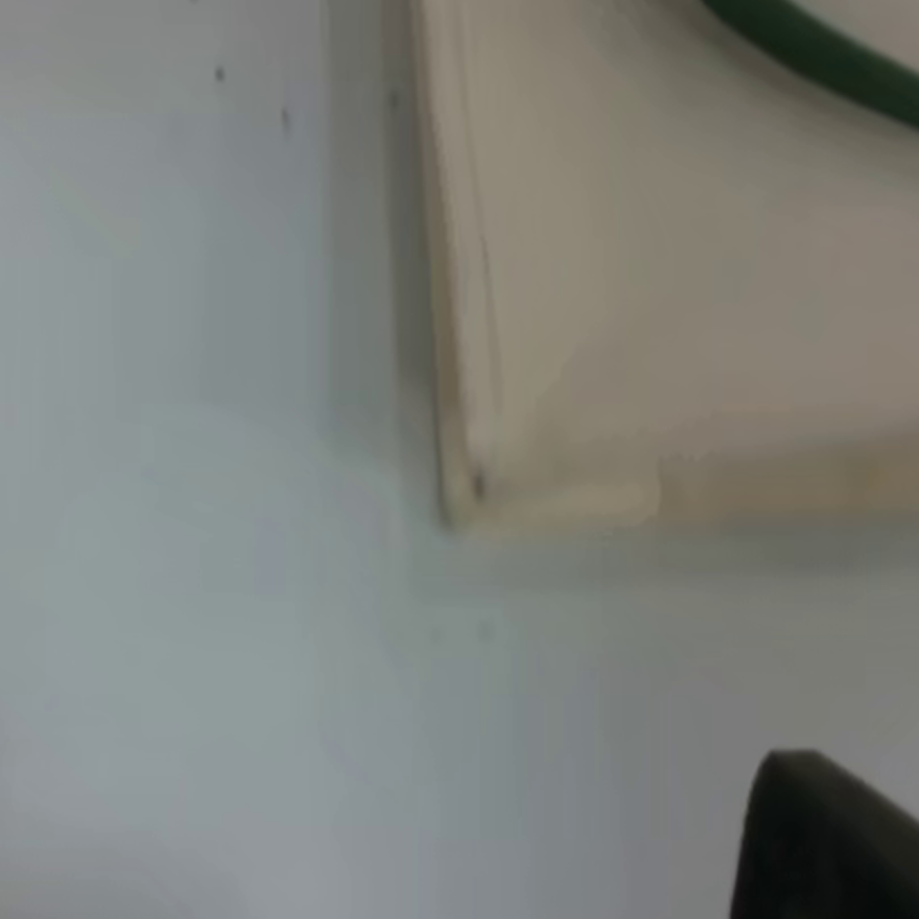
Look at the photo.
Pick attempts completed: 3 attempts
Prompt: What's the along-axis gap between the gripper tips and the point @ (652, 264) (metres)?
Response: About 0.252m

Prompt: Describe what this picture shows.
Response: A blurry close-up shows the corner of a flat beige object on a pale grey surface, with part of a curved green item at the top right and a dark shape at the bottom right.

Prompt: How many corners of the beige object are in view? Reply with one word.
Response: One

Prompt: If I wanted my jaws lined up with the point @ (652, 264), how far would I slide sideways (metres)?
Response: Right 0.090m

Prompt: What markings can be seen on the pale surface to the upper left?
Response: There are a few small dark specks on it.

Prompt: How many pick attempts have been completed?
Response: 3 attempts have been completed.

